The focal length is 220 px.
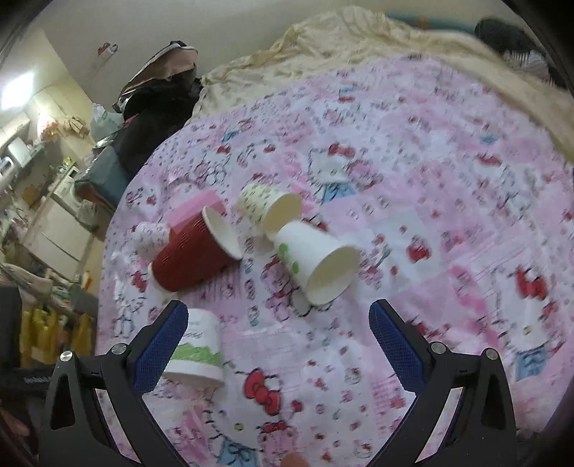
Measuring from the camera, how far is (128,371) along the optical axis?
0.06 m

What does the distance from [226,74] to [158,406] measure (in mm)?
1533

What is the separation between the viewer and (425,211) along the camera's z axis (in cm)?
22.7

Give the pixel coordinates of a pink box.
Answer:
(195,212)

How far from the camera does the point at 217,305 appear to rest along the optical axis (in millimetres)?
281

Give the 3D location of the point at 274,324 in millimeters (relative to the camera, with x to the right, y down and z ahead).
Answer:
(-4, 98, 240)

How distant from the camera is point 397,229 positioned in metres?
0.24

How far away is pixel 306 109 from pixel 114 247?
589mm

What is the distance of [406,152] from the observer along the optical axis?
0.938ft

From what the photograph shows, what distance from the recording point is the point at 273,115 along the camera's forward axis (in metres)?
0.53

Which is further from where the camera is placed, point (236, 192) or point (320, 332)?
point (236, 192)

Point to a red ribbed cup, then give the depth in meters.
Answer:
(195,255), 0.262 meters

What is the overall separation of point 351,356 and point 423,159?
0.29 m

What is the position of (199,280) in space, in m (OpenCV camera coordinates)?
(-0.119, 0.063, 0.316)

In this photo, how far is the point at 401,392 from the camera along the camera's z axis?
0.14 m

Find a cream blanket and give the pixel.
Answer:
(394, 39)

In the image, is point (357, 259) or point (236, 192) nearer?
point (357, 259)

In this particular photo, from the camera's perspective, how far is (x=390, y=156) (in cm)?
29.7

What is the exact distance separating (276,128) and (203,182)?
21.1cm

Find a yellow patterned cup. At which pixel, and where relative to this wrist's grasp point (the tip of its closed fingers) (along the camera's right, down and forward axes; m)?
(269, 206), offset (-0.011, -0.074, 0.128)

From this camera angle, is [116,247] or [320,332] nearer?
[320,332]
